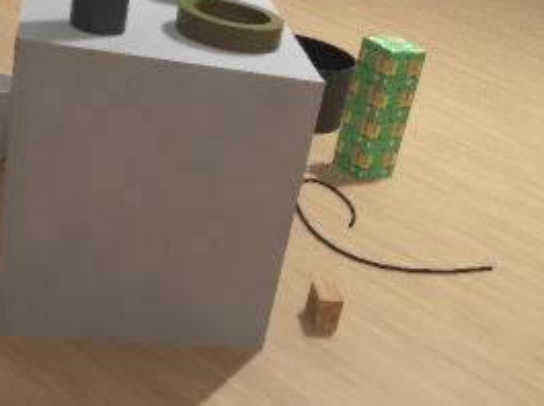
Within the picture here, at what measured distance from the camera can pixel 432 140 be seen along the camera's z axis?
1.650 metres

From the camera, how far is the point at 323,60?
166.9 centimetres

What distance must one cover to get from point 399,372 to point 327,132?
676 millimetres

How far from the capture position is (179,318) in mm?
918

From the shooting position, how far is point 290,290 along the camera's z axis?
3.523 feet

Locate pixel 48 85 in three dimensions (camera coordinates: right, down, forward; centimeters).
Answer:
(-18.8, -9.9, 78.6)

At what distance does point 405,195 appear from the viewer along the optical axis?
4.579 feet

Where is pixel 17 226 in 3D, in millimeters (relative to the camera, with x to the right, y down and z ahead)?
(-229, 21, 841)

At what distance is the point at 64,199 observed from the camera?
83.7 cm

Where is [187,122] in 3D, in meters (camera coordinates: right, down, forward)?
(-0.075, -0.072, 0.823)

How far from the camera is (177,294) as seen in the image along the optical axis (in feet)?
2.967

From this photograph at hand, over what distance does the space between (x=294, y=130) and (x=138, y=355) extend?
0.886ft

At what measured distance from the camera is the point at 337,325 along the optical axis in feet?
3.319

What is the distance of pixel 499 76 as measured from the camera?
2.160 m
